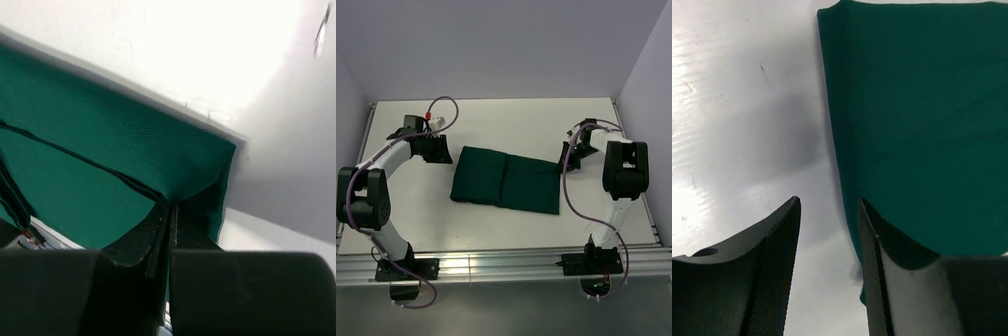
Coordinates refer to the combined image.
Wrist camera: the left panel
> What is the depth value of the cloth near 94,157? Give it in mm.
Roughly 171 mm.
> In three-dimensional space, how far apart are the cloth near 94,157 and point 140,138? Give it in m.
0.053 m or so.
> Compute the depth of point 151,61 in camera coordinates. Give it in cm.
Point 151,61 sits about 11.0 cm away.
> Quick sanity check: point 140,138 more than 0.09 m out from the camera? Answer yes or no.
yes
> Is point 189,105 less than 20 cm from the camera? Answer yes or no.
yes
